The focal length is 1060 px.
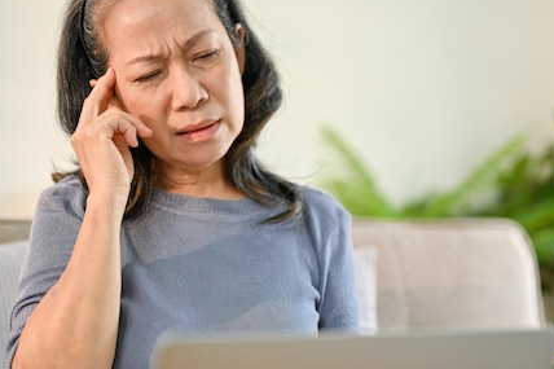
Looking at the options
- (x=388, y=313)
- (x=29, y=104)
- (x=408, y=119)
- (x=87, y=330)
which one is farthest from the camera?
(x=408, y=119)

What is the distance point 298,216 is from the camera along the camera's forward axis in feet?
5.42

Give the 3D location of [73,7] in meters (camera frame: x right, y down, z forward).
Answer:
(-0.31, -0.27, 1.58)

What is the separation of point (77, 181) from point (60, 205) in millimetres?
73

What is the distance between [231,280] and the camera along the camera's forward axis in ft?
5.00

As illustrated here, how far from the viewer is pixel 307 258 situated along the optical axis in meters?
1.62

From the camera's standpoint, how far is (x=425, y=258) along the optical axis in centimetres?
223

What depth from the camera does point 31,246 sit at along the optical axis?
145cm

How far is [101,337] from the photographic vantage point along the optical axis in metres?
1.35

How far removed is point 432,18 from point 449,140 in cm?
48

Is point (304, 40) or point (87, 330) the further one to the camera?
point (304, 40)

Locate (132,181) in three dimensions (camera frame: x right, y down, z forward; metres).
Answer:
(-0.21, 0.00, 1.56)

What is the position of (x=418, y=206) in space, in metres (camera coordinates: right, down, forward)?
(0.51, 0.08, 3.83)

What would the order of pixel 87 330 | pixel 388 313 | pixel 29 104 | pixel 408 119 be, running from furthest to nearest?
pixel 408 119, pixel 29 104, pixel 388 313, pixel 87 330

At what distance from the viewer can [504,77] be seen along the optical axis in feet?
13.9

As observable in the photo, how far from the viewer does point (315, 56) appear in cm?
383

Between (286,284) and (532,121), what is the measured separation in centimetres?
297

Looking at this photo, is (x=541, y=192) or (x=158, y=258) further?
(x=541, y=192)

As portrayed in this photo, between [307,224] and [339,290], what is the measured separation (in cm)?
12

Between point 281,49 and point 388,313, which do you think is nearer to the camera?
point 388,313

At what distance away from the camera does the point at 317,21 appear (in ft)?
12.6

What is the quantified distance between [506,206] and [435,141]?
37cm

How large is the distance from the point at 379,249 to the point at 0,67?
1623mm
